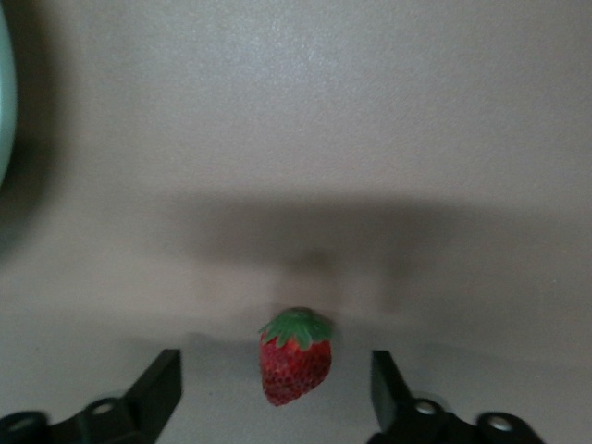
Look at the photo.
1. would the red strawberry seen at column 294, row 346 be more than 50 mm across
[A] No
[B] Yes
A
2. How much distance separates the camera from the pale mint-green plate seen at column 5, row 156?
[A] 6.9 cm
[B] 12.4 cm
B
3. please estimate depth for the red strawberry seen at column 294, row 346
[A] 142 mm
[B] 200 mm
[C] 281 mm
A
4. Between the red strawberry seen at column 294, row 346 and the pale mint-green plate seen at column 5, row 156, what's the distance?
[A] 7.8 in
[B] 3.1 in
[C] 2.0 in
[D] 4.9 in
D
